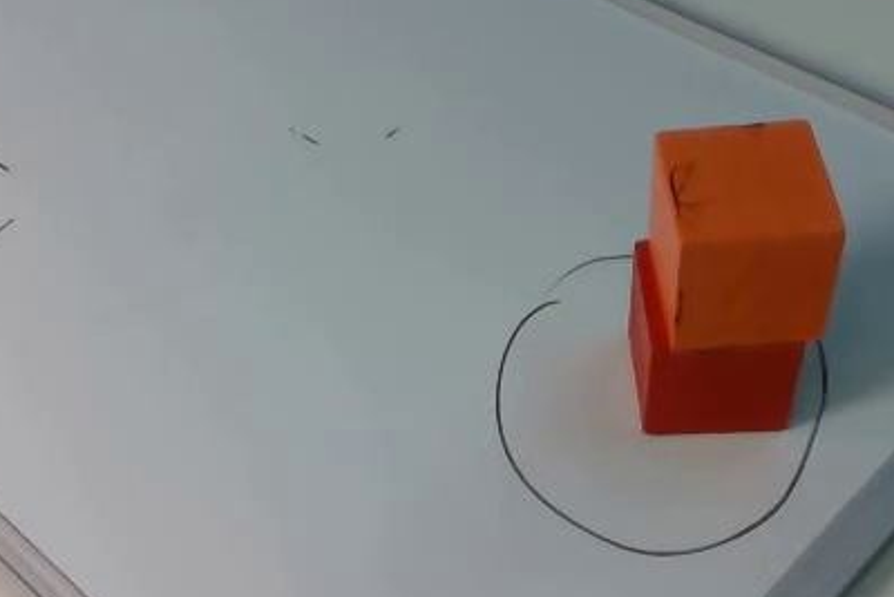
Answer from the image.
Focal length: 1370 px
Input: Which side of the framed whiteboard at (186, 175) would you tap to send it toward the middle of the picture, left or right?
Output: left
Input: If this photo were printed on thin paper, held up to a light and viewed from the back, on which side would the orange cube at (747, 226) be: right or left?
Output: left
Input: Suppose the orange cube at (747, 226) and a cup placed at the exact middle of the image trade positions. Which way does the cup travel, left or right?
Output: right
